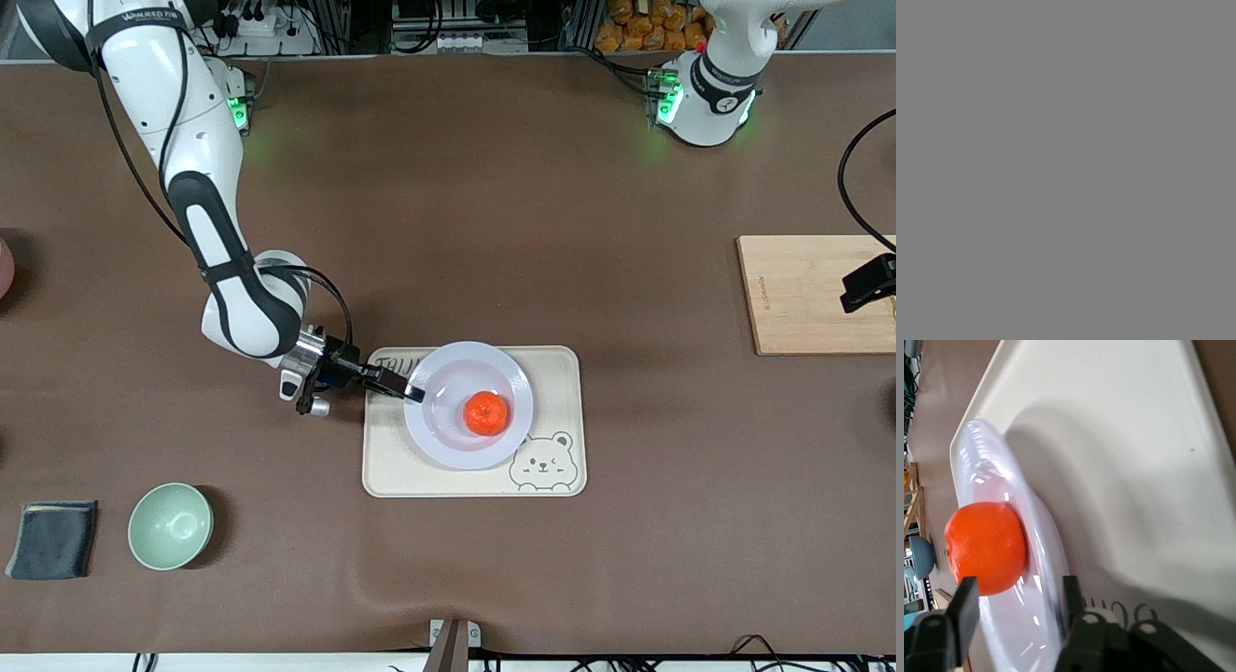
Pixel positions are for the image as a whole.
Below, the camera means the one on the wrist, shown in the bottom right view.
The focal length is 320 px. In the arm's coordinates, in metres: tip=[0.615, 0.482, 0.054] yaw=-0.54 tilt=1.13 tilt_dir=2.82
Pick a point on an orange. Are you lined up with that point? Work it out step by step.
Orange: at (985, 548)
Where the gripper would land if lowered straight down: (1049, 581)
Error right in the picture ≈ -0.064 m
Error up in the picture ≈ -0.009 m (measured parallel to the ground, though from here the point appears above the landing spot)
Picture right, in the arm's axes = (cos(yaw), sin(yaw)) = (cos(-0.54), sin(-0.54)) = (0.858, -0.514)
Picture up, in the arm's axes = (-sin(yaw), cos(yaw)) = (0.514, 0.858)
Move = error right * picture right + error up * picture up = -0.064 * (0.858, -0.514) + (-0.009) * (0.514, 0.858) = (-0.060, 0.025) m
Target = tip + move = (0.615, 0.482) + (-0.060, 0.025) = (0.555, 0.507) m
Distance to move = sqrt((-0.060)^2 + 0.025^2) = 0.065 m
Lined up (within 0.02 m)? 0.065 >= 0.02, so no
